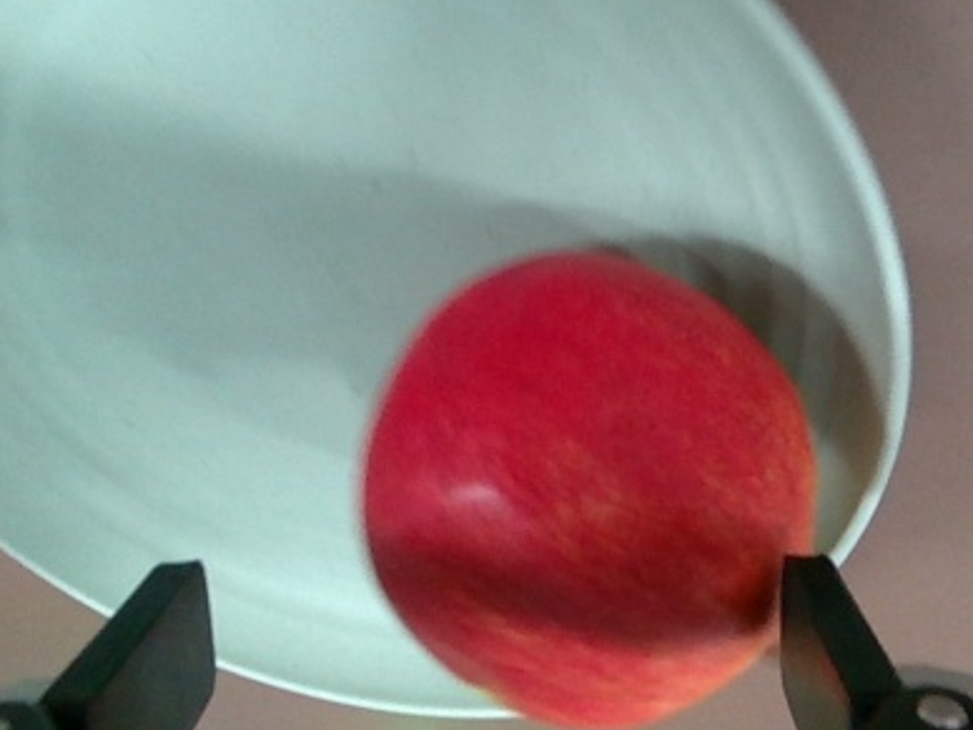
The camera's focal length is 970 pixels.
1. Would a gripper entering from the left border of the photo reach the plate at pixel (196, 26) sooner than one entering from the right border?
Yes
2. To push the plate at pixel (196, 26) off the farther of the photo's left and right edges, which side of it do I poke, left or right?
Left
